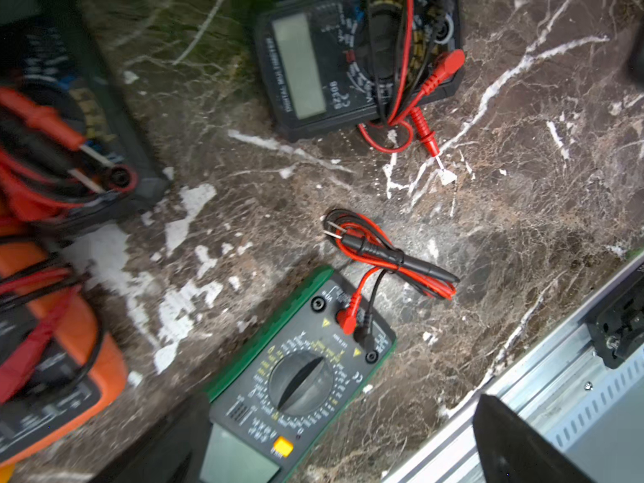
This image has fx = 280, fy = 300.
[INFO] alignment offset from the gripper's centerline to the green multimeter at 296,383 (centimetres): 2.9 to the left and 6.8 down
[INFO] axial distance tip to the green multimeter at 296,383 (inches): 2.6
